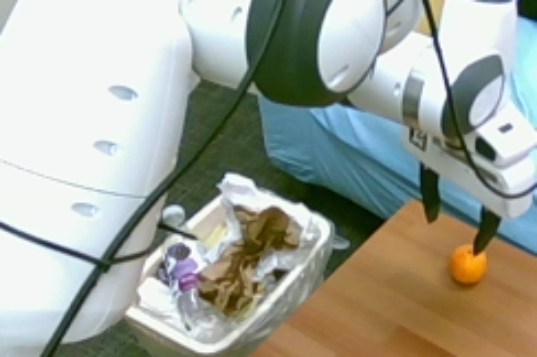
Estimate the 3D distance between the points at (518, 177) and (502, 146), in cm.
4.4
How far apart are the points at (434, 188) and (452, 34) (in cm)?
28.6
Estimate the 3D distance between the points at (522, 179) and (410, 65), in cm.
20.9
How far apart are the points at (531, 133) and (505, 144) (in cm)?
4.1
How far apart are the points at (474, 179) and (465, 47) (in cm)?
20.8
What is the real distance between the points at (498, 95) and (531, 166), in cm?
12.4
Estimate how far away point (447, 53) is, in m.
0.904
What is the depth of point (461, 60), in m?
0.899
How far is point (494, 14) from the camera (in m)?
0.921
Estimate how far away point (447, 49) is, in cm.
90.8
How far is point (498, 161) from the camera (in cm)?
100.5
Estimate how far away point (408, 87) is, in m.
0.906
